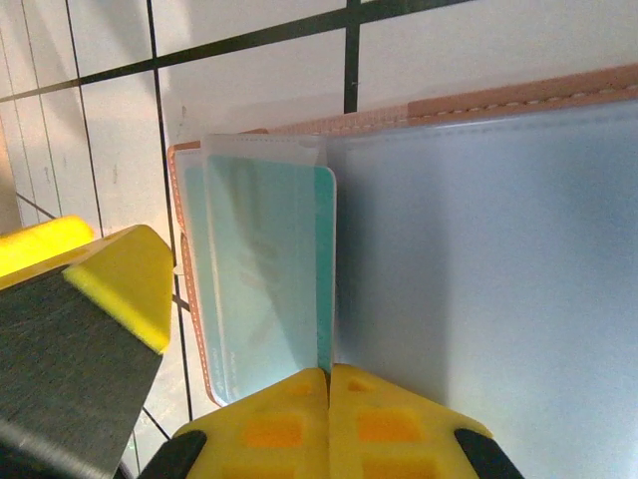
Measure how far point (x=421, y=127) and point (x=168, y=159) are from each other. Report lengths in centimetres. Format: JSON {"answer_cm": 11.3}
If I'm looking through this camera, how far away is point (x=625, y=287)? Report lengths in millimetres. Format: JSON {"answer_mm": 59}
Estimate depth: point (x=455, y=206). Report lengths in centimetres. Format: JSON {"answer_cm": 7.5}
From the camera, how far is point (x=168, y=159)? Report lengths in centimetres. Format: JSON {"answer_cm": 15.6}
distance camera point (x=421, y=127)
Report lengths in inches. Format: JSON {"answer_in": 3.0}
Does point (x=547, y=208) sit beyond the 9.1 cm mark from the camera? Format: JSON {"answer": false}
